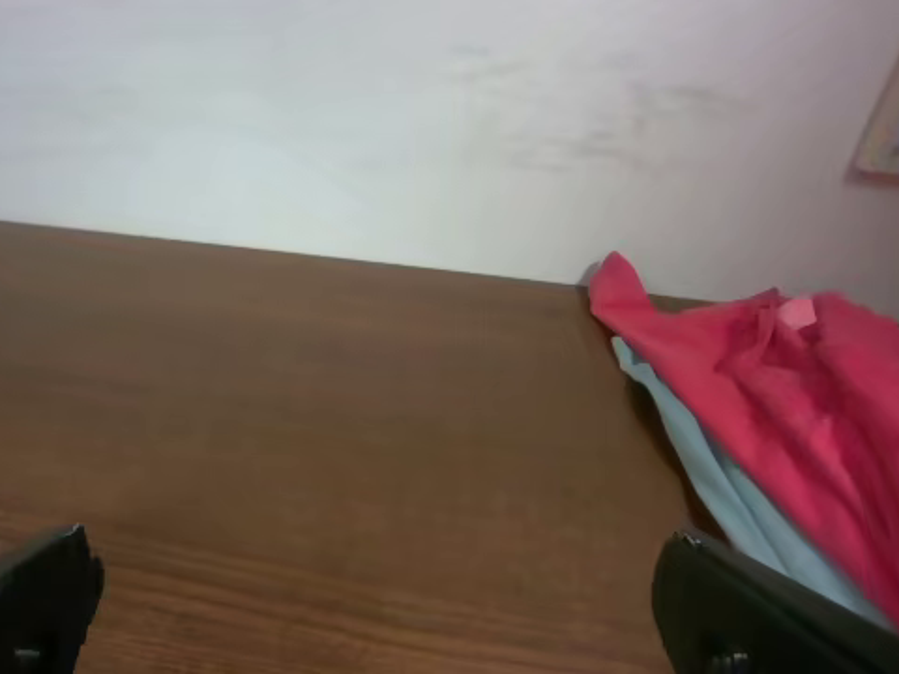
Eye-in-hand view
In image terms, the vertical direction the cloth located at 843,420 must move to reach the grey-blue garment located at 765,536 is down.
To line up with the gripper, the cloth located at 843,420 should be shifted sideways, as seen in the image, to the left.
For it to be horizontally centred in the picture, the grey-blue garment located at 765,536 would have to travel to the left.
